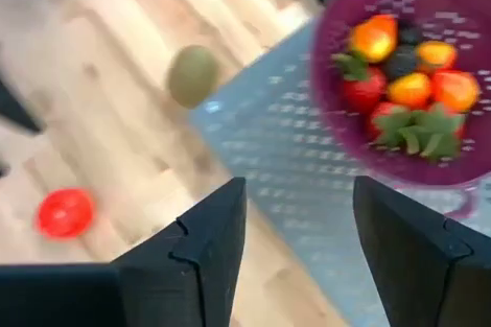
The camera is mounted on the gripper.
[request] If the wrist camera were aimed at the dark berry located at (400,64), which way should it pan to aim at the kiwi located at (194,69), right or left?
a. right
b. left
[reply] b
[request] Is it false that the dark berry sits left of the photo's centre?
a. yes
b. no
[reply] a
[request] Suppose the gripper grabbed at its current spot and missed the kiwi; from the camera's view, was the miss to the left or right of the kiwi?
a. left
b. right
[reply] b
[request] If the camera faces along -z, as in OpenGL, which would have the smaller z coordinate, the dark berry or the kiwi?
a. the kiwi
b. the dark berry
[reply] a
